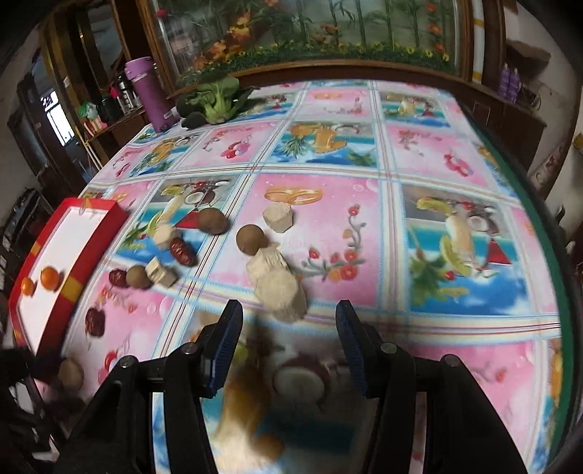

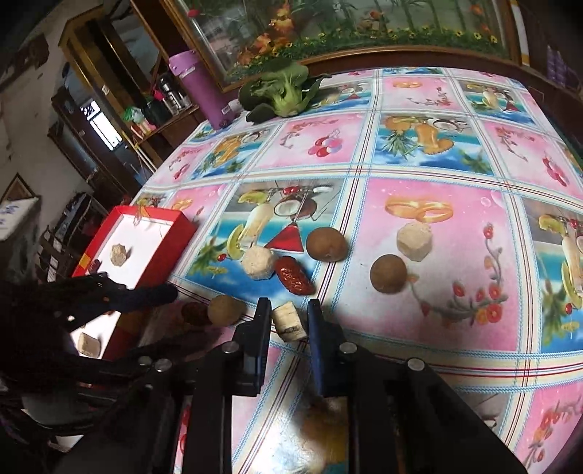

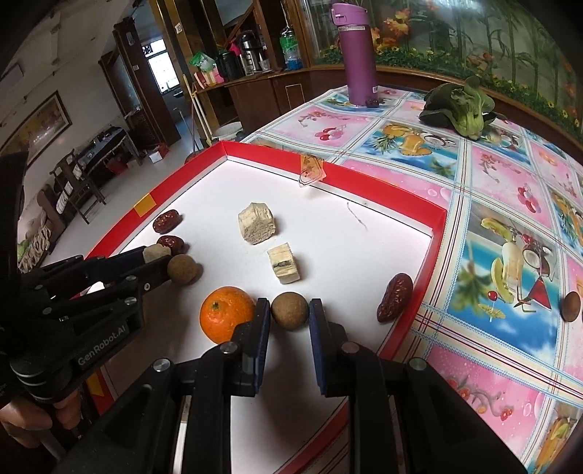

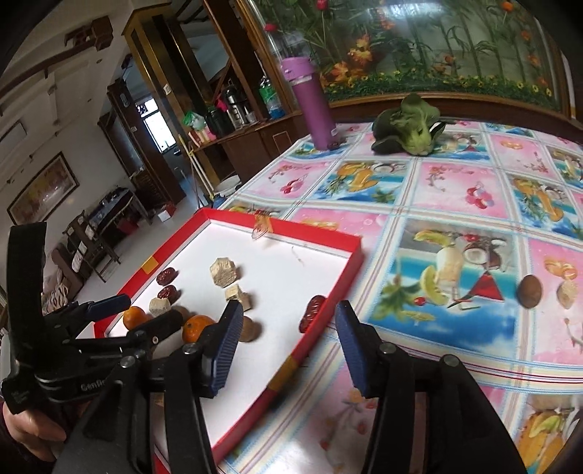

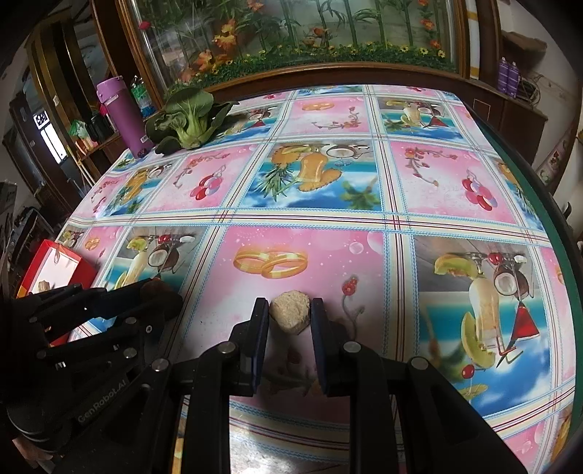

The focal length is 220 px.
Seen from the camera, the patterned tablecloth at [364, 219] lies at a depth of 158 millimeters.
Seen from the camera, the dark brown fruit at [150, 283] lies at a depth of 139 millimeters.
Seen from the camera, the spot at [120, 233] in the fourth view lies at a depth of 3150 millimeters.
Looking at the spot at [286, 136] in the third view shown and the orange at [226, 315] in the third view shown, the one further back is the spot at [286, 136] in the third view shown.
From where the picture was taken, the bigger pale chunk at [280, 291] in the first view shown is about 117 millimeters away.
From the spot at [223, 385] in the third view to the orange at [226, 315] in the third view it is 47 millimeters.
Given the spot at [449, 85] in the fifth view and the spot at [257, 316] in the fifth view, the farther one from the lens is the spot at [449, 85] in the fifth view.
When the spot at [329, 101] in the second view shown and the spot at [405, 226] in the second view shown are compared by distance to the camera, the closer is the spot at [405, 226] in the second view shown.
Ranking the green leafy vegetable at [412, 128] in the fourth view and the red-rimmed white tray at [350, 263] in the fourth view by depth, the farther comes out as the green leafy vegetable.
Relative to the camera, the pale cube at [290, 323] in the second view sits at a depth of 107 millimeters.
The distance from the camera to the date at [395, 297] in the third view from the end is 110 millimeters.
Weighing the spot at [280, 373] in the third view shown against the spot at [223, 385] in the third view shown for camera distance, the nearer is the spot at [223, 385] in the third view shown.
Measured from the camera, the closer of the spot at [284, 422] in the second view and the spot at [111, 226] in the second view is the spot at [284, 422] in the second view.
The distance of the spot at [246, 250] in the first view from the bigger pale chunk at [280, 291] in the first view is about 53 millimeters.
